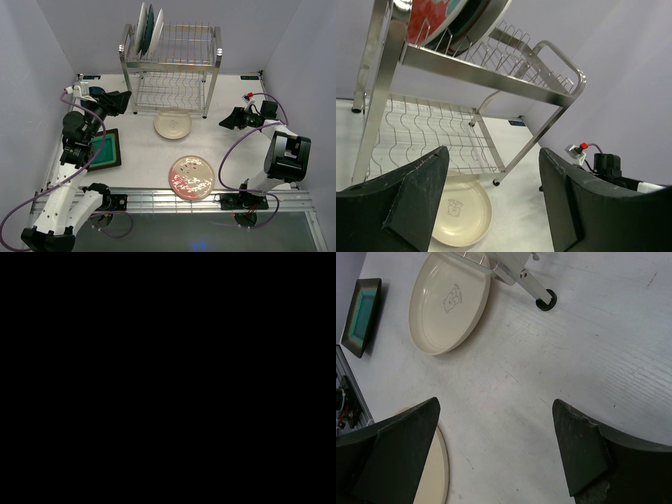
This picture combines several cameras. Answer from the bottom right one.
**Is the cream plate at (x=449, y=302) less than 4.5 inches from the gripper's fingertips?**
No

